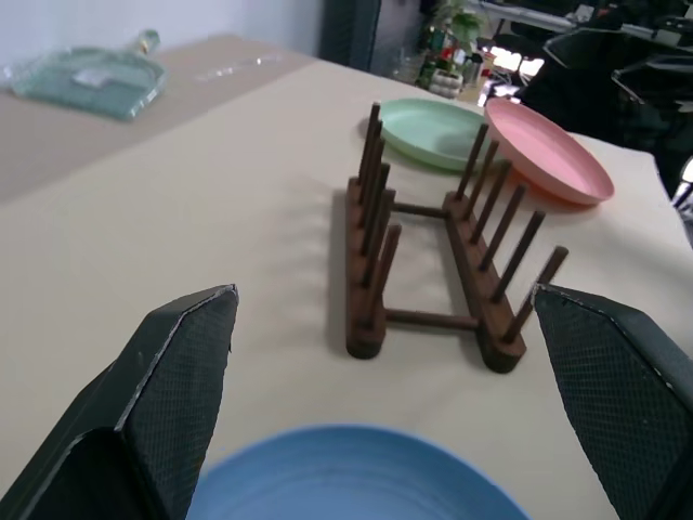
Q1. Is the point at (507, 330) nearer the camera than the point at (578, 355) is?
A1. Nope

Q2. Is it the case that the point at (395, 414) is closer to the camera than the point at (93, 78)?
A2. Yep

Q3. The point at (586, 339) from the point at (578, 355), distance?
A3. 0.004 metres

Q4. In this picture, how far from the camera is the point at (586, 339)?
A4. 0.083 metres

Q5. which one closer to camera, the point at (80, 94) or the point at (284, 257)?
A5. The point at (284, 257)

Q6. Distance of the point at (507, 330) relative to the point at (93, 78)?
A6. 0.557 metres

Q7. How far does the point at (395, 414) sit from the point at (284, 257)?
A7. 0.153 metres

